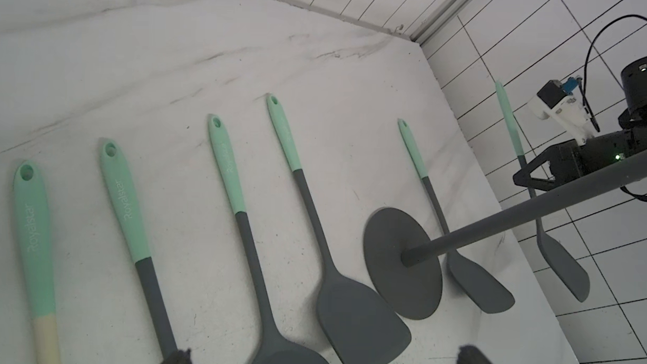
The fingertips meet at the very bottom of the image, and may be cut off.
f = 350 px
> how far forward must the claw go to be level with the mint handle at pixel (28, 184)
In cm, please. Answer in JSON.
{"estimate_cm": 16.5}
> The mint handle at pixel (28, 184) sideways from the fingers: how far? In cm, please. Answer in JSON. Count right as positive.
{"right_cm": -21.6}
